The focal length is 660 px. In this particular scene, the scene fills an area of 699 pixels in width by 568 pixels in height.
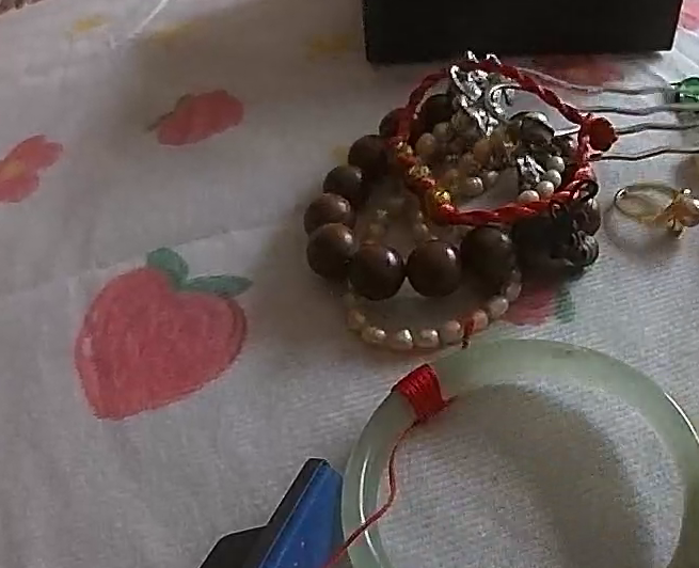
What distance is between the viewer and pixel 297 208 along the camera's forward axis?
0.191 metres

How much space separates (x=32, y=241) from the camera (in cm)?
19.9

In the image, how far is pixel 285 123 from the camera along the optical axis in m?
0.224

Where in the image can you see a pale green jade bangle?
[530,503]

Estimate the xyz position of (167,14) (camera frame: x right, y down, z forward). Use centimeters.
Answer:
(-10.1, -13.5, 31.1)

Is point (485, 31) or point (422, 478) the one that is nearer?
point (422, 478)

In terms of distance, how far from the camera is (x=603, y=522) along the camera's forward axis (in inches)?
4.55

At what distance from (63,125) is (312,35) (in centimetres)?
11.2

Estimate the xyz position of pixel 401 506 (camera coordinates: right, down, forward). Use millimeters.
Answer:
(9, 44, 125)

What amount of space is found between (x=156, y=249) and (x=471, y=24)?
0.138 meters

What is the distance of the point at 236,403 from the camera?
147 mm

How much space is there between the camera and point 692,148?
7.56 inches

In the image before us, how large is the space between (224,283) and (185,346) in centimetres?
2.2

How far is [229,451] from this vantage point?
0.457ft

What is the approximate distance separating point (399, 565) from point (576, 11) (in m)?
0.205

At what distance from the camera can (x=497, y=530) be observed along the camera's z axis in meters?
0.119

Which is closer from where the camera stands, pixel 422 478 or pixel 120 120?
pixel 422 478

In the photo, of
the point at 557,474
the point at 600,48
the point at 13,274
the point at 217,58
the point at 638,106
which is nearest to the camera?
the point at 557,474
